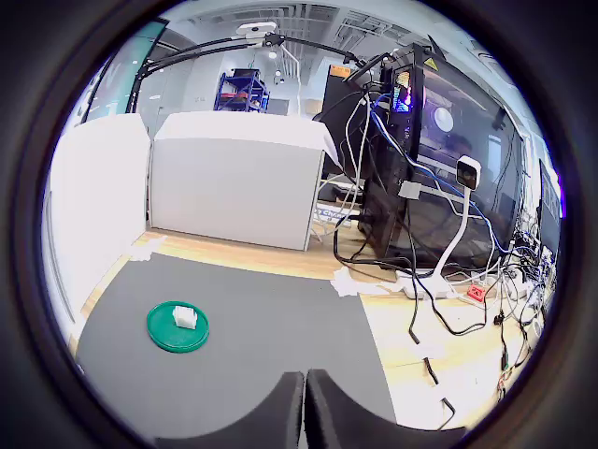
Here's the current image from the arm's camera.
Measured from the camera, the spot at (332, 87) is 22.8 in away.
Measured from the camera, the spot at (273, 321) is 12.1 in away.
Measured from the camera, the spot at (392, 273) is 18.1 in away.
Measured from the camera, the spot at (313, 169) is 17.1 in away.
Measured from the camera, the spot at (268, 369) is 9.1 in away.
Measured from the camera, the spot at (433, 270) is 18.0 in away.
